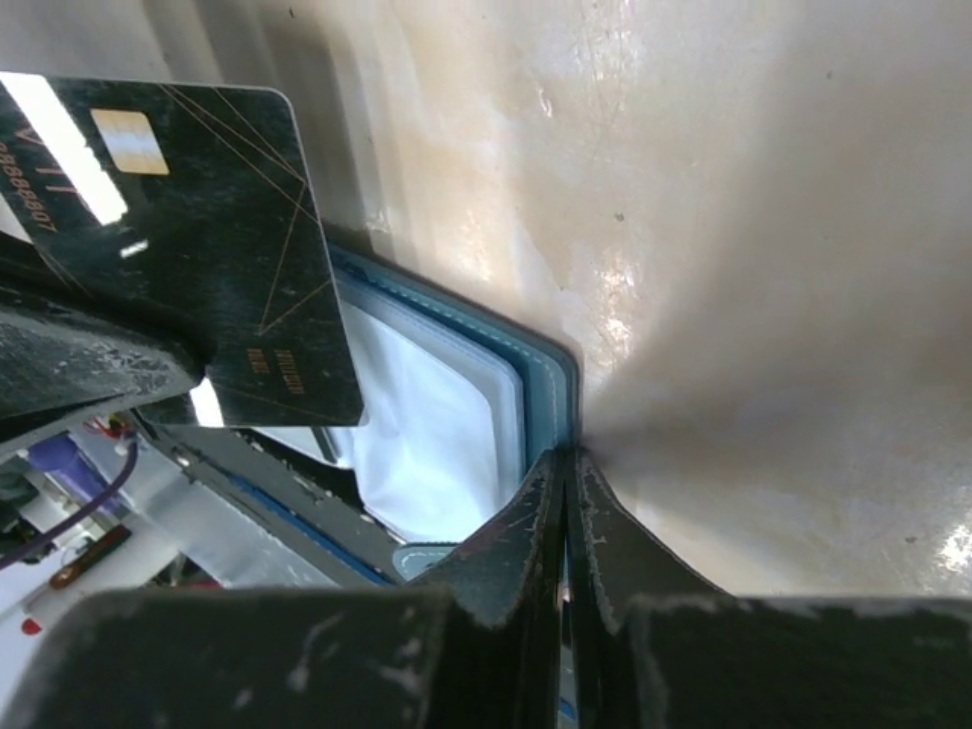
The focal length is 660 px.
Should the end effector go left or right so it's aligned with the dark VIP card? left
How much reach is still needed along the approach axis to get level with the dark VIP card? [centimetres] 1.8
